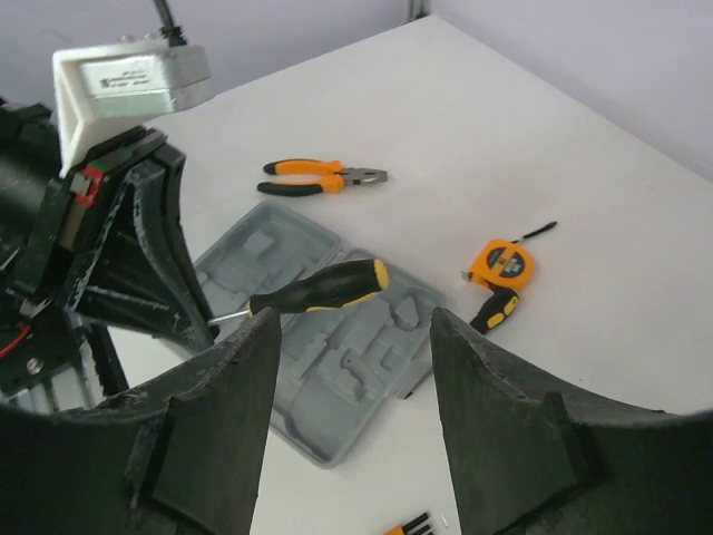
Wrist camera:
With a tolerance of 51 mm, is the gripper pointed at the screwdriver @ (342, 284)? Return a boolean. false
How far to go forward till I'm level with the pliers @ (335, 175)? 35.0 cm
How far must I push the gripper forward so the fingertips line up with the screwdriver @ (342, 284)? 6.1 cm
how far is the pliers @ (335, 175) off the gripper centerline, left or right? 2.6 cm left
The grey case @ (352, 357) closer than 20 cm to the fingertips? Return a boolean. false
